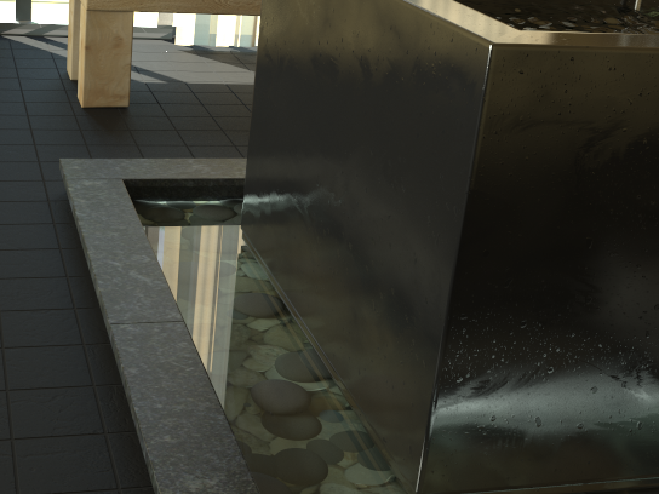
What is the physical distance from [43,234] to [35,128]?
0.85 meters

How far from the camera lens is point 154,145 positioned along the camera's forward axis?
3.26 m

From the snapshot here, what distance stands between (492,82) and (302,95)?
75 centimetres

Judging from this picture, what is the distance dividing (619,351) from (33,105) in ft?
7.83

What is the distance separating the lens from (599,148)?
1.53 metres

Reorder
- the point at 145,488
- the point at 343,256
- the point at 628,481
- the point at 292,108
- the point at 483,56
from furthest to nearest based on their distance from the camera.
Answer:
the point at 292,108 → the point at 343,256 → the point at 628,481 → the point at 145,488 → the point at 483,56

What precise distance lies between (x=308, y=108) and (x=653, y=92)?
29.9 inches

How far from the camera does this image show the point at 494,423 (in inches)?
65.9

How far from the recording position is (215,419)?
1743 millimetres

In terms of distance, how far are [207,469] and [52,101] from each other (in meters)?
2.26

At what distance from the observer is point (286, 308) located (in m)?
2.30

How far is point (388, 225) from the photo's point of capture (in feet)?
5.76

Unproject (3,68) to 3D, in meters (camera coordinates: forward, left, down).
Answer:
(3.91, 1.22, -0.67)

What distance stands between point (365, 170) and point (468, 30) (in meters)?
0.41

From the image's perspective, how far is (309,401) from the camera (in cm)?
197

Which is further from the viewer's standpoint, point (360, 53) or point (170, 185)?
point (170, 185)

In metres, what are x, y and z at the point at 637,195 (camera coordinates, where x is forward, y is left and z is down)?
(1.59, -0.44, -0.08)

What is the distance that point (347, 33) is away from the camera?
1.90 m

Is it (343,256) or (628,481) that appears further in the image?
(343,256)

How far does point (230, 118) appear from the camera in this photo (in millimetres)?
3626

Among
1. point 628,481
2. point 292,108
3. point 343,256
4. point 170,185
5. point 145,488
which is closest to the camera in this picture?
point 145,488

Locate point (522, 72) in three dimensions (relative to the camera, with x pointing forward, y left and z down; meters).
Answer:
(1.45, -0.25, -0.23)

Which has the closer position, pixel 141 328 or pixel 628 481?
pixel 628 481
